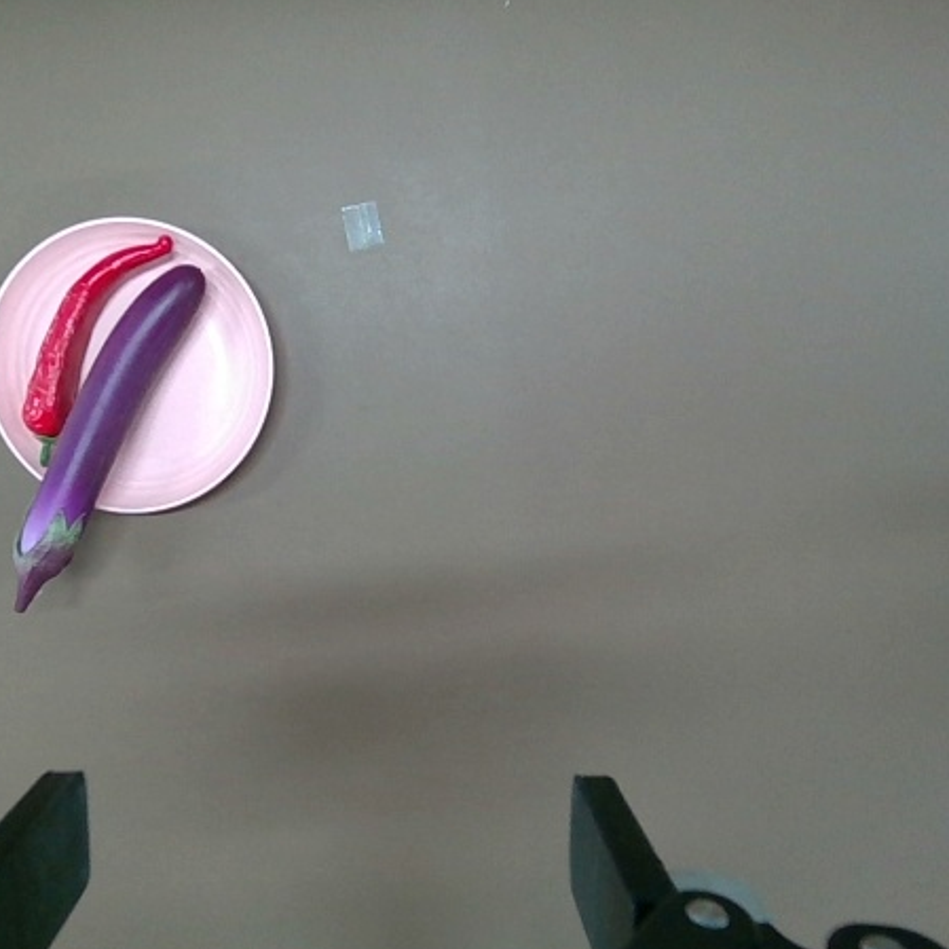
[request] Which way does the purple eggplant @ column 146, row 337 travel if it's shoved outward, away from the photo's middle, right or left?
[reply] left
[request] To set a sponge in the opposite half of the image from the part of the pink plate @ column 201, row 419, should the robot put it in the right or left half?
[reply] right
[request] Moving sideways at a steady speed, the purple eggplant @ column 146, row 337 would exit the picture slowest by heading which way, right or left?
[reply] right
